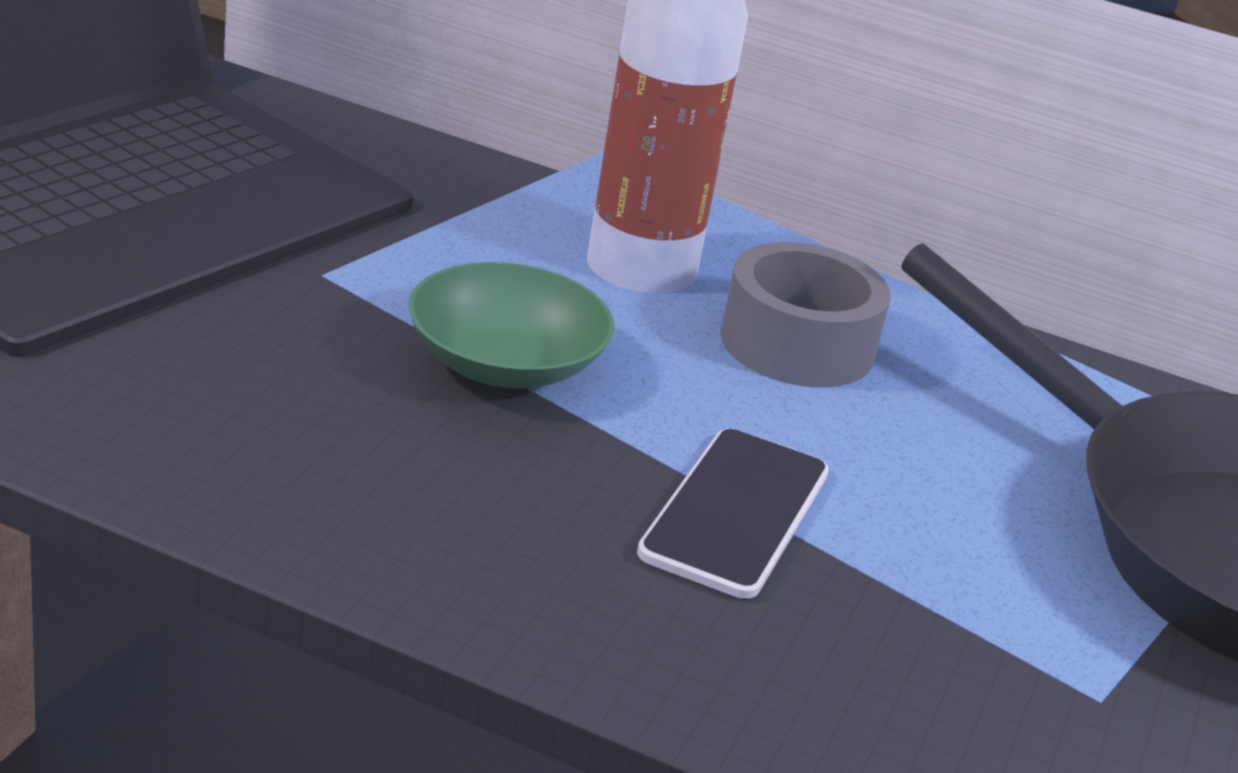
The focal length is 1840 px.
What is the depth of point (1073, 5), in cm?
150.7
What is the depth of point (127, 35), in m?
1.30
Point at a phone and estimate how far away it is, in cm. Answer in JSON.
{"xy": [734, 513], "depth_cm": 101.0}
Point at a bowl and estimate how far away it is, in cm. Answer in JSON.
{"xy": [510, 323], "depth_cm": 115.0}
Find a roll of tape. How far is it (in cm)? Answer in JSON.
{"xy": [801, 332], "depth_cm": 113.0}
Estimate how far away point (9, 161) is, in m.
1.22
